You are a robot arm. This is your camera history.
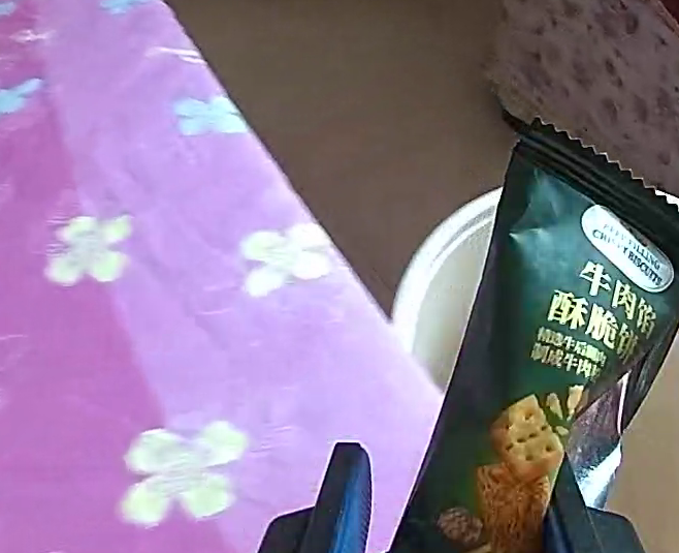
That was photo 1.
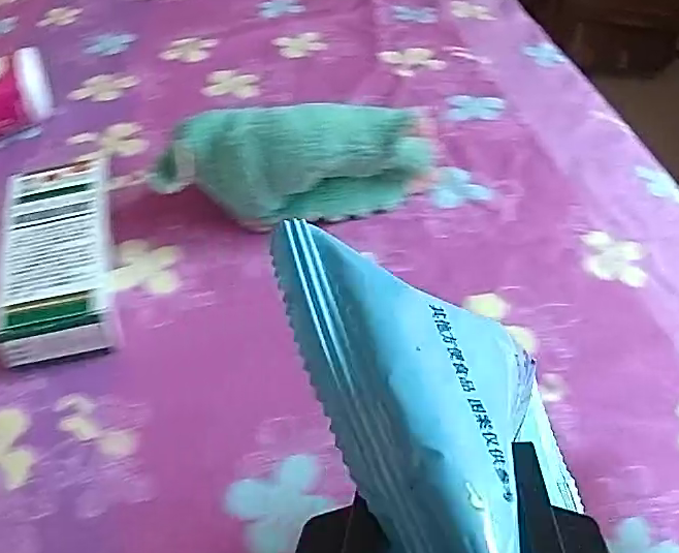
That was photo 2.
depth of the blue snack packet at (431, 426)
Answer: 0.09 m.
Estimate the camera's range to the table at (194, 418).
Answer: 0.24 m.
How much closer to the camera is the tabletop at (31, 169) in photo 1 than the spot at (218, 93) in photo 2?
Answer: 0.12 m.
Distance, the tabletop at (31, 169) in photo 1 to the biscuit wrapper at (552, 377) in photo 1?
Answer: 0.27 m.
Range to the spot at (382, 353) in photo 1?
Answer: 0.22 m.
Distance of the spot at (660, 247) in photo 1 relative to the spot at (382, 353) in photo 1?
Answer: 0.12 m.
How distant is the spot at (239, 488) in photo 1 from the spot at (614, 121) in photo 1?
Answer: 0.71 m.
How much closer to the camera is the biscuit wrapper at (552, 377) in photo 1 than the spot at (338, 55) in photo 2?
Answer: 0.34 m.
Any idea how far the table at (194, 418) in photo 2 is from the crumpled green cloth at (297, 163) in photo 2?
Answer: 0.12 m.
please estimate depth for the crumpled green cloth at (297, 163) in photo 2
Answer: 0.28 m.
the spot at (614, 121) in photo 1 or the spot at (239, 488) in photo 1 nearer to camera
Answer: The spot at (239, 488) in photo 1.
